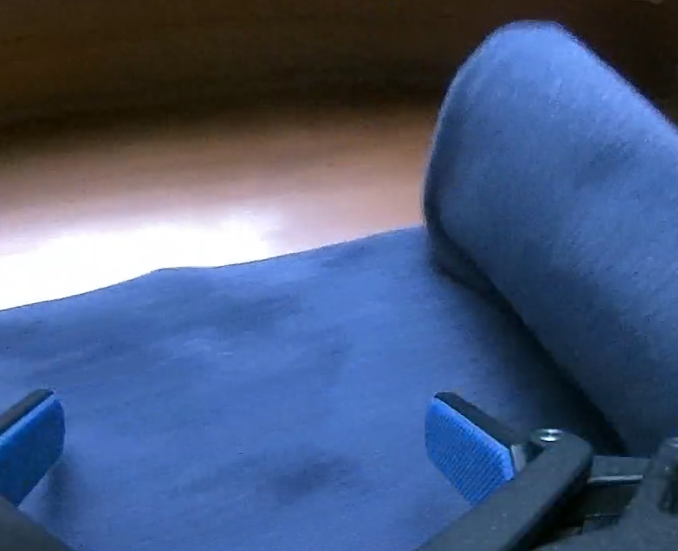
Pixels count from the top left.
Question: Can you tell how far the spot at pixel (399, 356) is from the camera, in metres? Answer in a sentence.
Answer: The camera is 0.194 m from the spot at pixel (399, 356).

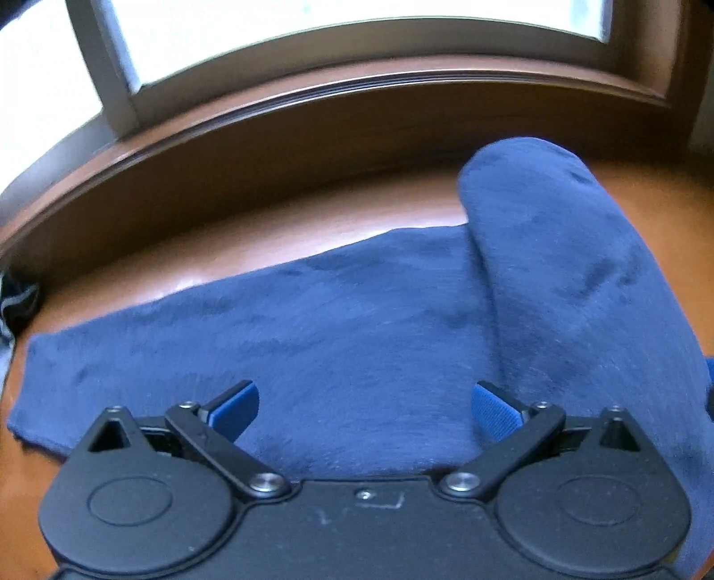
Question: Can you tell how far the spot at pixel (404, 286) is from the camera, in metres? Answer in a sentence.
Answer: The camera is 0.212 m from the spot at pixel (404, 286).

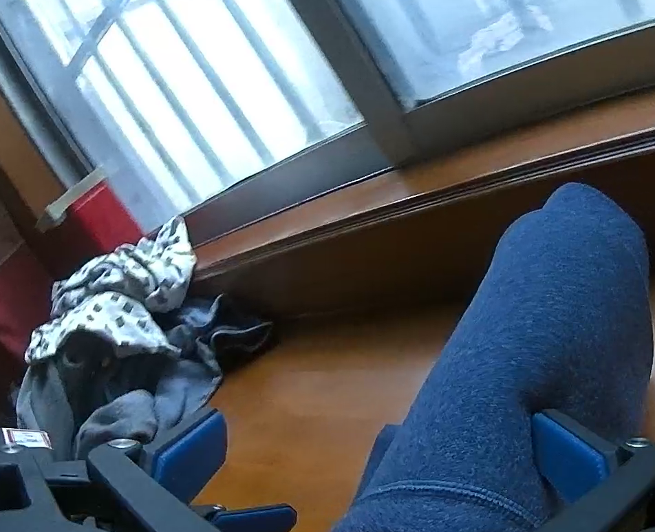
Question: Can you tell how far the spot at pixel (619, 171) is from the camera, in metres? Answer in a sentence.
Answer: The camera is 0.272 m from the spot at pixel (619, 171).

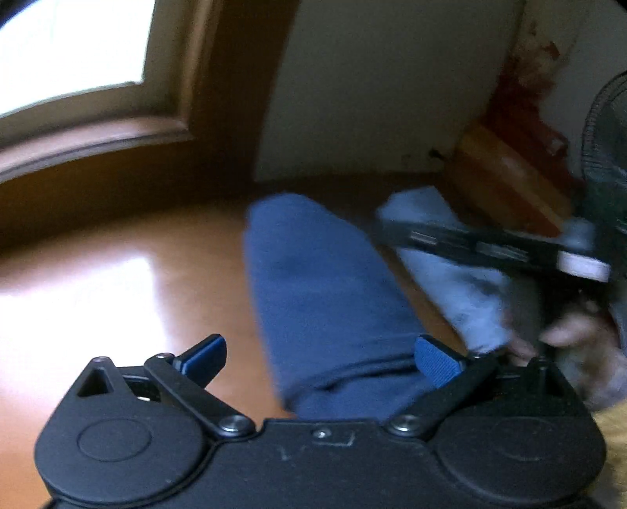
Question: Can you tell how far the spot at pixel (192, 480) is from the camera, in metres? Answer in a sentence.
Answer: The camera is 0.039 m from the spot at pixel (192, 480).

